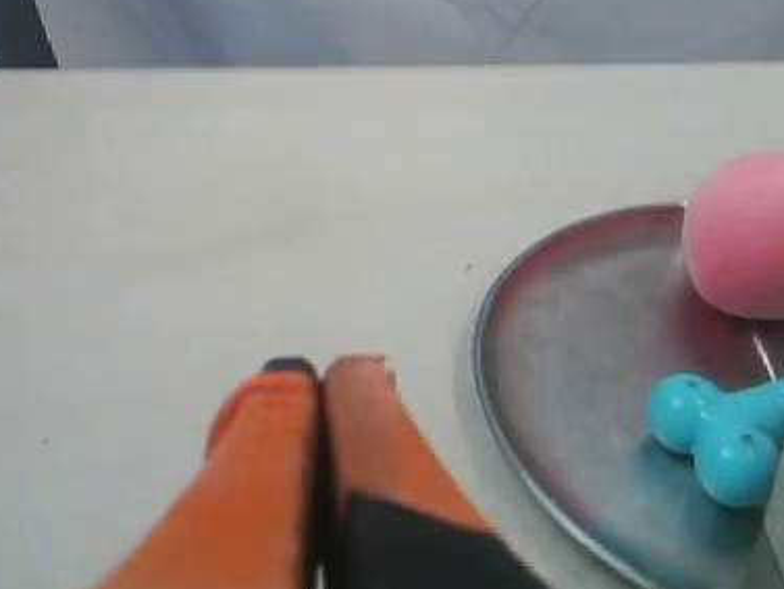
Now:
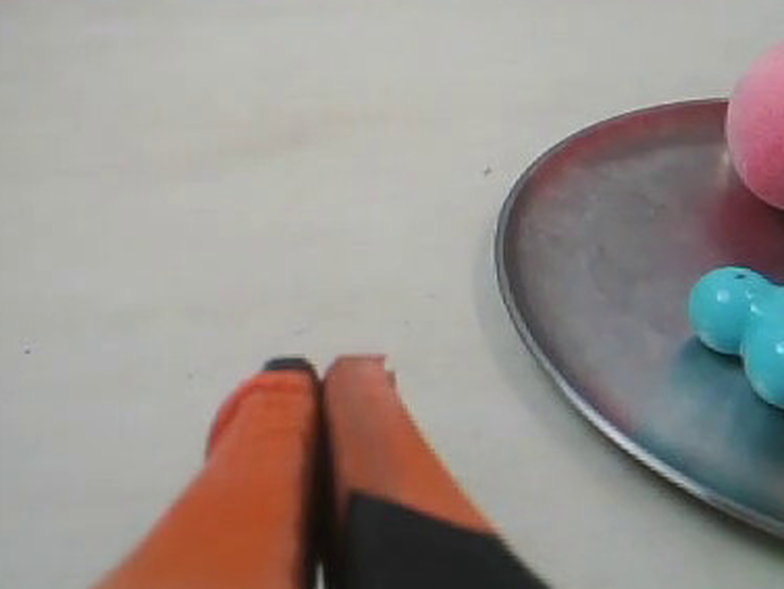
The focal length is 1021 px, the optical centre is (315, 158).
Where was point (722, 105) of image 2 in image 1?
[681, 215]
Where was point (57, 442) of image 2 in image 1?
[73, 529]
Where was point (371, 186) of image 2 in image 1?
[361, 281]
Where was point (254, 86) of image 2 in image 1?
[254, 178]
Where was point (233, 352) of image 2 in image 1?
hidden
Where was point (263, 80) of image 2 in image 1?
[262, 171]
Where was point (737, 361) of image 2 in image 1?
[689, 460]
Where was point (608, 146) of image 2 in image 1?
[579, 248]
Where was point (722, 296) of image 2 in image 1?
[676, 401]
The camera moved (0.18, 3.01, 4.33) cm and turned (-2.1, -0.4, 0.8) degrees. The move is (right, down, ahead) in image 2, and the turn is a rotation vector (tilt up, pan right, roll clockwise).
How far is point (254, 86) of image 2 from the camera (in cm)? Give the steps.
Same point in image 1: (254, 178)
Lens distortion: small
With the camera's turn undone = (254, 178) rotated by (2.1, 0.4, -0.8) degrees = (261, 141)
Parallax in y = 141 − 86 = 55 px
Pixels from centre = 141 − 158 = -17 px
Depth = (focal length × move down − pixels from centre × move ahead) / parallax = (1021 × 3.01 − (-17) × 4.33) / 55 = (3073.21 − (-73.61)) / 55 = 3146.82 / 55 = 57.2 cm
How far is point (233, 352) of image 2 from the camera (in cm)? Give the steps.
Same point in image 1: hidden, so can't triangulate
Estimated depth ≈ 39.2 cm
